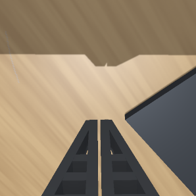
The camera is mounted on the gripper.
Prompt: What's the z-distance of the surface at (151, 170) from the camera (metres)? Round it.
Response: Approximately 0.19 m.

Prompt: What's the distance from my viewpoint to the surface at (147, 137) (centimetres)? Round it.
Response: Roughly 17 cm.

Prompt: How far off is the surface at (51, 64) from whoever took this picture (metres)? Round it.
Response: Maybe 0.16 m.

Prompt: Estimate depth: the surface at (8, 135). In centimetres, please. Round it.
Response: Its depth is about 18 cm.

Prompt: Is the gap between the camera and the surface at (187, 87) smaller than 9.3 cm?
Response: No.

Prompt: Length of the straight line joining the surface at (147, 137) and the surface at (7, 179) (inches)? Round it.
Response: Estimated: 4 in.

